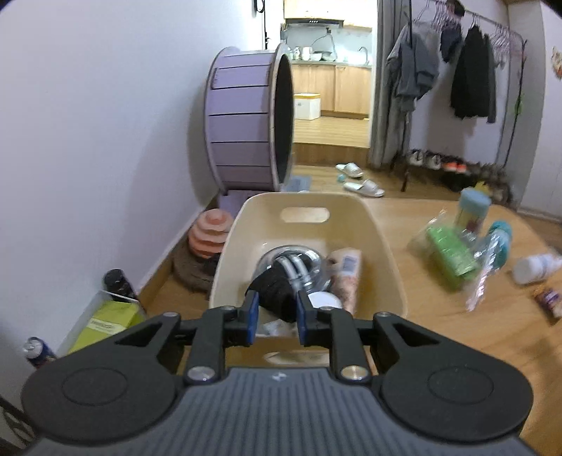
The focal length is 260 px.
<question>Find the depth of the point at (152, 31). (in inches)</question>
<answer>around 24.5 inches</answer>
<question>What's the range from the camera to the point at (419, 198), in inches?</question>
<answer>around 62.3 inches</answer>
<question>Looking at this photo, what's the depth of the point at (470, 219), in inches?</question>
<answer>around 11.5 inches</answer>
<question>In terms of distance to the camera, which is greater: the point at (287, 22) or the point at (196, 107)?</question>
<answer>the point at (287, 22)</answer>
